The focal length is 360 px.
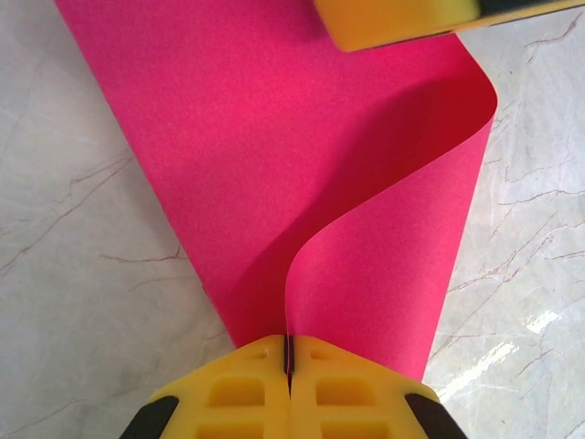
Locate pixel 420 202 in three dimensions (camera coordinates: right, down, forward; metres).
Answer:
(0.037, -0.005, 0.100)

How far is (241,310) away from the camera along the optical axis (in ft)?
0.287

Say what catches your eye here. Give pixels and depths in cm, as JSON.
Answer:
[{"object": "paper", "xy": [274, 155], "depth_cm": 8.8}, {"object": "table", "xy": [73, 274], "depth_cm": 7.8}]

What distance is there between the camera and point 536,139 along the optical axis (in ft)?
0.396

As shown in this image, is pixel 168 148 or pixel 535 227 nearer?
pixel 168 148

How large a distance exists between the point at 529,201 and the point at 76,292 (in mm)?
138

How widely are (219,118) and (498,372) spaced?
0.123m

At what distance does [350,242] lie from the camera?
9.5cm

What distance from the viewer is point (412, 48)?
9.8cm

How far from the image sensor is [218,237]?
0.084 metres

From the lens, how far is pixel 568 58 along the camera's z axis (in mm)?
123

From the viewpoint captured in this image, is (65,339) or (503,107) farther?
(503,107)

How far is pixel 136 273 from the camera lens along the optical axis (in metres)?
0.082

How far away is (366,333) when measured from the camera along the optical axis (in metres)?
0.097

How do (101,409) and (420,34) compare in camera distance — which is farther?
(101,409)

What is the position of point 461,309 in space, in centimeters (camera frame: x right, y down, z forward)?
(5.6, 2.9, 11.5)

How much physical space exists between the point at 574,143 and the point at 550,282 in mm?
50

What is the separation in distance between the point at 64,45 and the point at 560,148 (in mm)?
152
